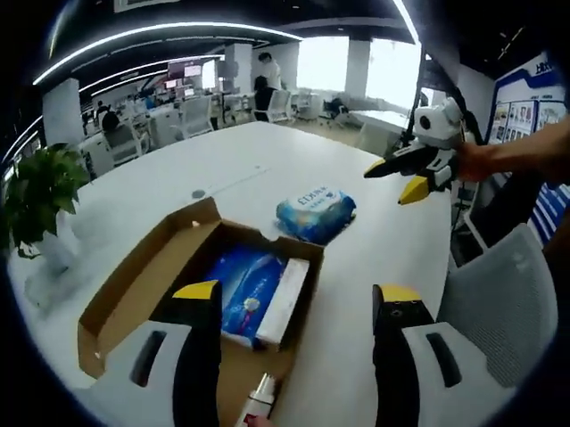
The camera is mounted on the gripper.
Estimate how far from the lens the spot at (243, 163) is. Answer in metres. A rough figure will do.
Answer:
Roughly 0.61 m.
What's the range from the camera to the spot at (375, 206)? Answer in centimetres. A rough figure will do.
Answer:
Its depth is about 45 cm.
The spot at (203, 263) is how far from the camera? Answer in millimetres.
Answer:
About 233 mm.
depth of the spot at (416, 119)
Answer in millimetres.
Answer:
Maybe 226 mm.
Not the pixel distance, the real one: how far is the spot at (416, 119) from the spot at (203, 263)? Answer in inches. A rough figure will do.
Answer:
It comes to 15 in.
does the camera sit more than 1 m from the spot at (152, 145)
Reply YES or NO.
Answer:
YES
